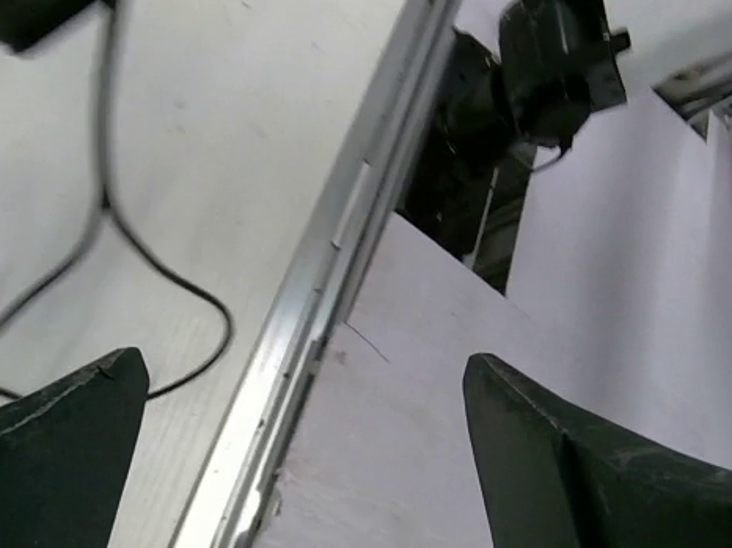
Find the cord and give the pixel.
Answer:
(109, 212)

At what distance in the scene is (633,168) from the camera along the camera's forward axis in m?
0.646

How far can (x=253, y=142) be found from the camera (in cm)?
39.9

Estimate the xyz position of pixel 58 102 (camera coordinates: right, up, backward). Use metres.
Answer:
(-0.171, 0.096, -0.335)

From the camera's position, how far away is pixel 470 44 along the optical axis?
1.781 feet

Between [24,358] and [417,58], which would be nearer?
[24,358]

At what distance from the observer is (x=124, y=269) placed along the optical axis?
33.0 centimetres

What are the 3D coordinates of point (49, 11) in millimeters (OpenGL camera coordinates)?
(-77, 64, -146)

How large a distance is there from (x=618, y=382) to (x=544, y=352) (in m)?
0.095

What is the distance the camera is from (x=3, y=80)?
32.1 cm

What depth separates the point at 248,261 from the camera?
37.4 centimetres

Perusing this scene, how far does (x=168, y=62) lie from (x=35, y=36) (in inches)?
9.67

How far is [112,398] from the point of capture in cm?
12.4

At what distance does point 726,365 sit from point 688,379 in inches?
2.88

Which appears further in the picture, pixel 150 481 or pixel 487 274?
pixel 487 274

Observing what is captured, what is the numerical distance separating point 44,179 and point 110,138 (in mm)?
46

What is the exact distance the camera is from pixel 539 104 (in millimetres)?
405

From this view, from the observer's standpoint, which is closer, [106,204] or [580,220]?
[106,204]
